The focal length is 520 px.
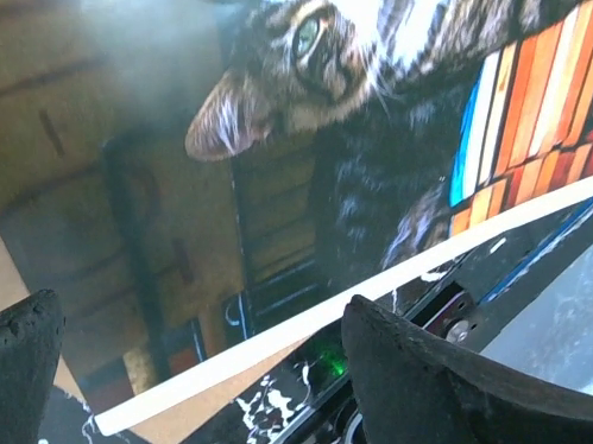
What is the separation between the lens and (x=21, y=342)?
0.106 m

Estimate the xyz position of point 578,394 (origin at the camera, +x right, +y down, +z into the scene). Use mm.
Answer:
(43, 27, 86)

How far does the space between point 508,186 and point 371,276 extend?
0.100 meters

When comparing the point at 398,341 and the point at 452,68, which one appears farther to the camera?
the point at 452,68

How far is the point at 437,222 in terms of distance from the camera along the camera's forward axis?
0.301m

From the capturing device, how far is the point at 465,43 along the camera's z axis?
239mm

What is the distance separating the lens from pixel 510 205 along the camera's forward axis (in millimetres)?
337

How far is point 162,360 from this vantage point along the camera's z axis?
0.765 ft

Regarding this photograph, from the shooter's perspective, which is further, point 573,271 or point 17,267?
point 573,271

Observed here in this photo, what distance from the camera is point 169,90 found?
16.9 cm

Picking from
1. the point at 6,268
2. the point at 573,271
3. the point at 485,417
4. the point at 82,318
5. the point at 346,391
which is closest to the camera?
the point at 485,417

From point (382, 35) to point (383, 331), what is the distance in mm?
133

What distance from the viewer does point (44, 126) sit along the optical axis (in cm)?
15.0

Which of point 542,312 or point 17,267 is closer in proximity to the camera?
point 17,267

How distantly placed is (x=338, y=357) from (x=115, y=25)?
0.242 meters

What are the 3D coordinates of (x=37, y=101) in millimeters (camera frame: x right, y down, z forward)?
(-78, -37, 145)

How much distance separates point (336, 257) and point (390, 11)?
0.116 meters

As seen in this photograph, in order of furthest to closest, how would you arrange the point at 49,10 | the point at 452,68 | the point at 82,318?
the point at 452,68, the point at 82,318, the point at 49,10

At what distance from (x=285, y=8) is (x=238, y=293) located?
0.408 feet

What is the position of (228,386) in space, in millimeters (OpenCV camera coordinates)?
(-37, 89, 273)

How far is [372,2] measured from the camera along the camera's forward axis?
20.0 cm

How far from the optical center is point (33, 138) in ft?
0.491

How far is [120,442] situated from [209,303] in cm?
9.3
